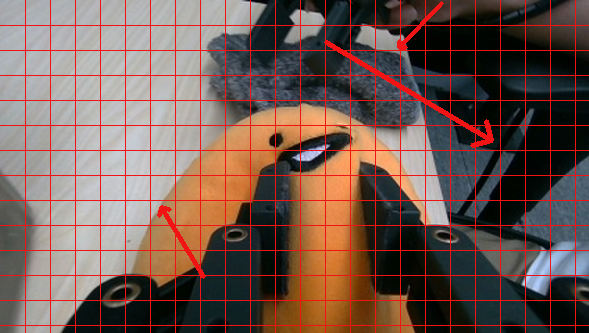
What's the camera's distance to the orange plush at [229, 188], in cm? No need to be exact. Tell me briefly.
I'd say 11 centimetres.
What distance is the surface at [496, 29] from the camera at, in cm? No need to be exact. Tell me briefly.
Depth: 29 centimetres.
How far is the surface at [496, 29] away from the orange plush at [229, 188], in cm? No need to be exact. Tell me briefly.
Somewhere around 31 centimetres.
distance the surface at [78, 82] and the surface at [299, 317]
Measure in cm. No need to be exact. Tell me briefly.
About 28 centimetres apart.
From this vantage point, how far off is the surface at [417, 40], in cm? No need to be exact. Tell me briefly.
Approximately 114 centimetres.
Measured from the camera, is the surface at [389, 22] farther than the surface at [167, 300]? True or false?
true
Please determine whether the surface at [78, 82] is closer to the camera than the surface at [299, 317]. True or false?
false
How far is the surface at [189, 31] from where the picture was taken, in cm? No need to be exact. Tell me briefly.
Looks like 32 centimetres.
